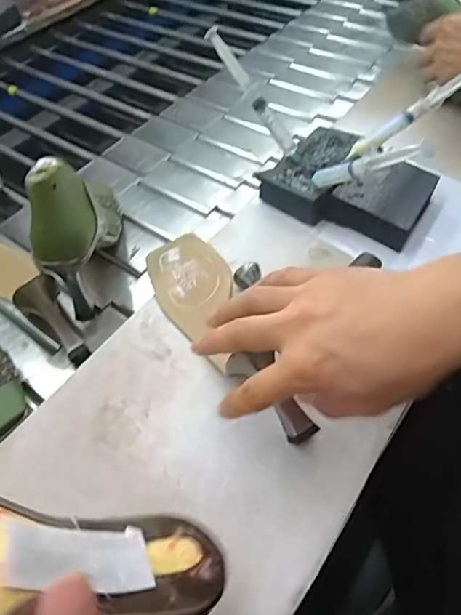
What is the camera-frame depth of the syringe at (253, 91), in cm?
52.9
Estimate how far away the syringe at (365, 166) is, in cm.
44.2
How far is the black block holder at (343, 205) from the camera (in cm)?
52.8
